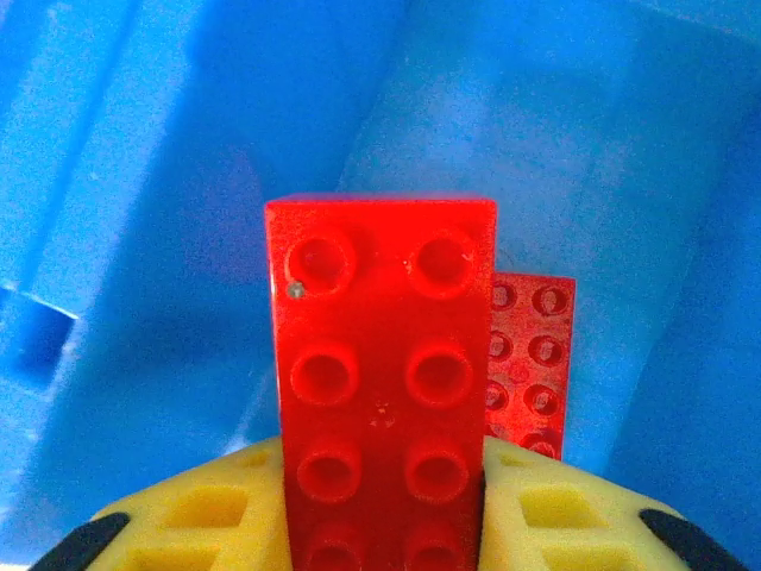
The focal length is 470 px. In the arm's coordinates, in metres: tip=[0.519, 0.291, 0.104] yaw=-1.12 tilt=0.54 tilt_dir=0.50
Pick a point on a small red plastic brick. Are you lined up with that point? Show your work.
Small red plastic brick: at (382, 282)
Spot straight below the gripper: (382, 463)
Error right in the picture ~ 0.001 m
Error up in the picture ~ 0.034 m
Picture right, in the arm's axes = (cos(yaw), sin(yaw)) = (cos(-1.12), sin(-1.12)) = (0.436, -0.900)
Picture up, in the arm's axes = (-sin(yaw), cos(yaw)) = (0.900, 0.436)
Move = error right * picture right + error up * picture up = 0.001 * (0.436, -0.900) + 0.034 * (0.900, 0.436) = (0.031, 0.014) m
Goal = tip + move = (0.519, 0.291) + (0.031, 0.014) = (0.550, 0.305) m
Length of the move = sqrt(0.031**2 + 0.014**2) = 0.034 m
Lined up (within 0.02 m)? 0.034 >= 0.02, so no
